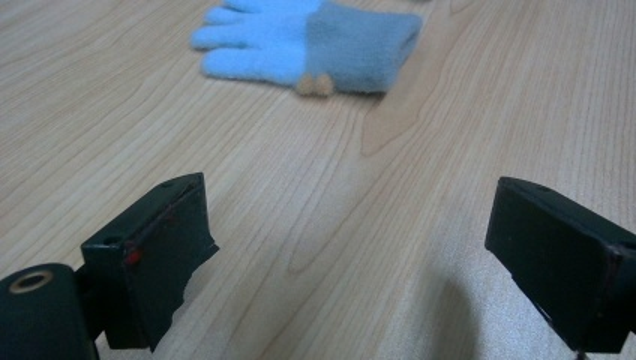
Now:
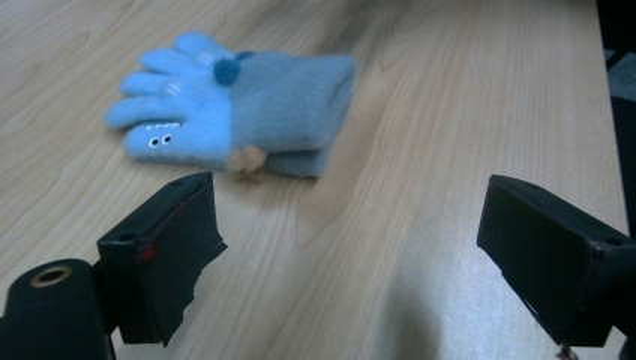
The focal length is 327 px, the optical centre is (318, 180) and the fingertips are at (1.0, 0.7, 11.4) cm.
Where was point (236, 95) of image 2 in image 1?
[312, 34]
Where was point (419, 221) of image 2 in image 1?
[486, 143]
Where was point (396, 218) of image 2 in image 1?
[463, 138]
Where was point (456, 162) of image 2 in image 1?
[527, 96]
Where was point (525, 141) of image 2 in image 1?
[605, 81]
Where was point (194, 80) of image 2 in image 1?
[273, 17]
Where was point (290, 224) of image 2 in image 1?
[356, 135]
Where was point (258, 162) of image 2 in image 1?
[328, 89]
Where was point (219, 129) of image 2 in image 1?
[293, 59]
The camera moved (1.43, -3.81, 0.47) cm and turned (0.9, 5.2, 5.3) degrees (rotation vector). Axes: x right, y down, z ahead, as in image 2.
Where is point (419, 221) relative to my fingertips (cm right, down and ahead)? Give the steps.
In image 1: (486, 143)
Lens distortion: small
Without the rotation = (486, 143) rotated by (-0.9, -5.2, -5.3) degrees = (446, 136)
Parallax in y = 136 - 221 = -85 px
Pixels from centre = 136 - 180 = -44 px
Depth = (focal length · move down - pixels from centre · move ahead) / parallax = (327 · (-3.81) - (-44) · 0.47) / (-85) = (-1245.87 - (-20.68)) / (-85) = -1225.19 / (-85) = 14.4 cm
Right of the camera = (x - centre x) · depth / focal length = (419 - 318) · 14.4 / 327 = 4.4 cm
Down from the camera = (y - centre y) · depth / focal length = (221 - 180) · 14.4 / 327 = 1.8 cm
Offset = (right, down, depth) - fingertips = (4.4, 1.8, 14.4) - (1.0, 0.7, 11.4) = (3.4, 1.1, 3.0) cm
Is that point where the fingertips would close? no
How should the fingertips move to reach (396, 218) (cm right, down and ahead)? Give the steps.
In image 1: (463, 138)
Lens distortion: small
Without the rotation = (463, 138) rotated by (-0.9, -5.2, -5.3) degrees = (425, 133)
Parallax in y = 133 - 218 = -85 px
Pixels from centre = 133 - 180 = -47 px
Depth = (focal length · move down - pixels from centre · move ahead) / parallax = (327 · (-3.81) - (-47) · 0.47) / (-85) = (-1245.87 - (-22.09)) / (-85) = -1223.78 / (-85) = 14.4 cm
Right of the camera = (x - centre x) · depth / focal length = (396 - 318) · 14.4 / 327 = 3.4 cm
Down from the camera = (y - centre y) · depth / focal length = (218 - 180) · 14.4 / 327 = 1.7 cm
Offset = (right, down, depth) - fingertips = (3.4, 1.7, 14.4) - (1.0, 0.7, 11.4) = (2.4, 1.0, 3.0) cm
Is that point where the fingertips would close? no
